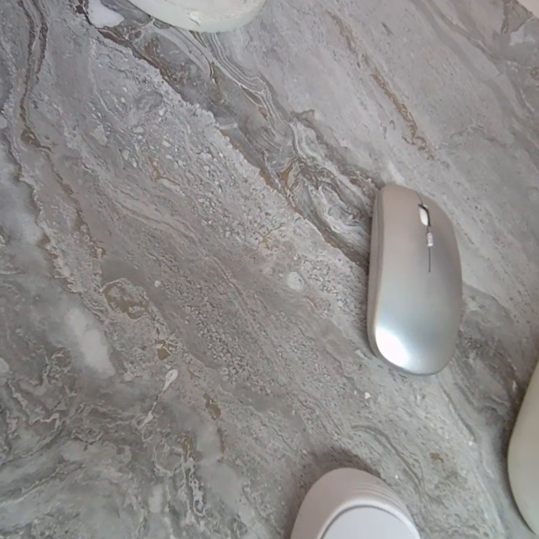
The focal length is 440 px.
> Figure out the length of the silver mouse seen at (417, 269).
Around 103 mm long.
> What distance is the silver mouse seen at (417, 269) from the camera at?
It's about 241 mm away.
